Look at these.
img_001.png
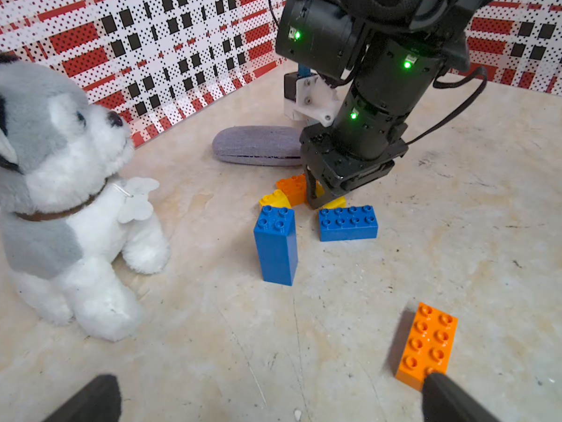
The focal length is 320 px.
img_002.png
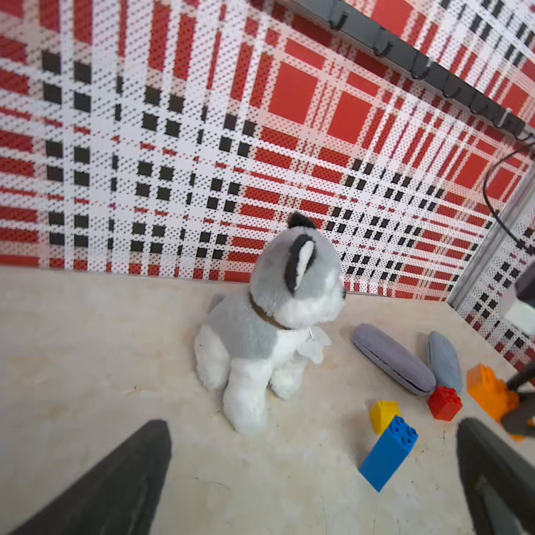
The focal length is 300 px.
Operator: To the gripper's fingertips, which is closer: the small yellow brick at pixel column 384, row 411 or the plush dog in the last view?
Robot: plush dog
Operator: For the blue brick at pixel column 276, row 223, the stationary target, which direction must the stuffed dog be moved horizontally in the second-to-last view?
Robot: right
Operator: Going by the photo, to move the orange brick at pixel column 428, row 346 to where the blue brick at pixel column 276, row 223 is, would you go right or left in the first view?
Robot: left
